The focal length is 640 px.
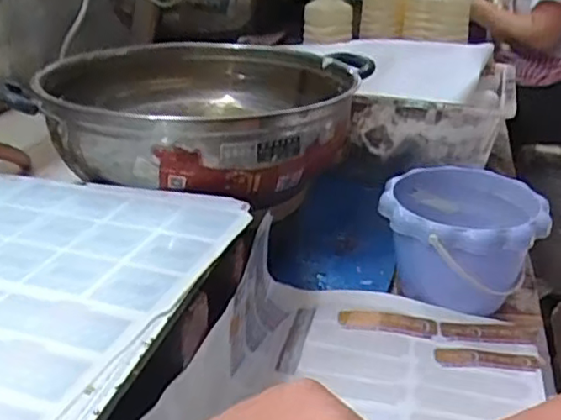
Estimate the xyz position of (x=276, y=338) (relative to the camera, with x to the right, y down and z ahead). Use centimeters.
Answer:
(-0.4, 11.6, 58.1)

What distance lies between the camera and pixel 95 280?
1.449 ft

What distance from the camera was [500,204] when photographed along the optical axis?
63.5 centimetres

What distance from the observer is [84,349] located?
377 millimetres

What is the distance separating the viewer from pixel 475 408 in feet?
1.711

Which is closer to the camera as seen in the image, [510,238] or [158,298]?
[158,298]

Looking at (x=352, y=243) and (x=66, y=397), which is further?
(x=352, y=243)

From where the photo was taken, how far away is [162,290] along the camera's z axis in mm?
429

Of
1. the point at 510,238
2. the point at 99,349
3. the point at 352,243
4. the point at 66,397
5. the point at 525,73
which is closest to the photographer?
the point at 66,397

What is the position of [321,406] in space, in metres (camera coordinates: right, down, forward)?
(0.011, 0.052, 0.170)

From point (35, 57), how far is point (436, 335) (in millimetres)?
954

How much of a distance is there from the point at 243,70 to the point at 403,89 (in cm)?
52.5

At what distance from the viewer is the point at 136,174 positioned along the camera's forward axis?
563 mm

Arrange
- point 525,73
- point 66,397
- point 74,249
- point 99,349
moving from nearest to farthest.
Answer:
point 66,397 < point 99,349 < point 74,249 < point 525,73

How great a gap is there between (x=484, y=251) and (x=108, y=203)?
32.5cm

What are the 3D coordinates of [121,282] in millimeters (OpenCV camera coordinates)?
(-107, 49, 439)

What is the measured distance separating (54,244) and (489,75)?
33.43 inches

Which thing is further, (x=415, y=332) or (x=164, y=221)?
(x=415, y=332)

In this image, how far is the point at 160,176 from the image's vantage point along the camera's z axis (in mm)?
558

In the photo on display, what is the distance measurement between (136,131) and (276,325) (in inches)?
8.45

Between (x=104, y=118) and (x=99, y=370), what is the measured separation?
258 millimetres

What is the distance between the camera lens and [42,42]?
1.215 metres

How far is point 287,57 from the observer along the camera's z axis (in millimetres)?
790
